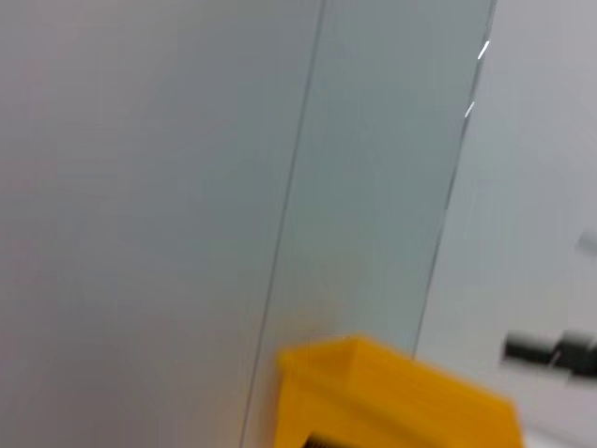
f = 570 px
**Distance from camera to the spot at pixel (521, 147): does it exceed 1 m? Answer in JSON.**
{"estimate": false}

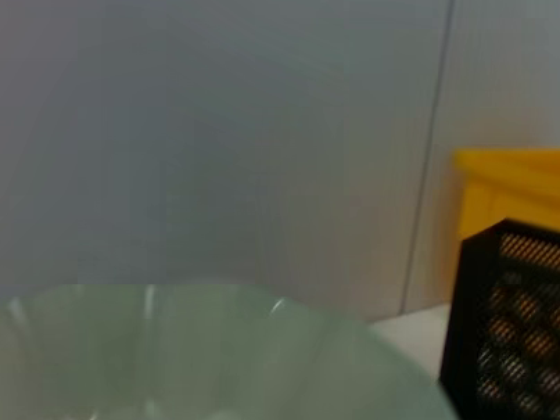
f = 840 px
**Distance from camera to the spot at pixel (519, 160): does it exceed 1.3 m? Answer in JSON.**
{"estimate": false}

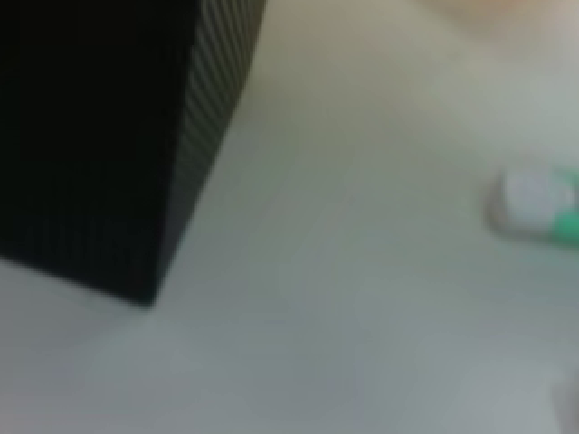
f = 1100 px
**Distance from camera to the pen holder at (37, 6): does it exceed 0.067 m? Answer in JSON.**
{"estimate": true}

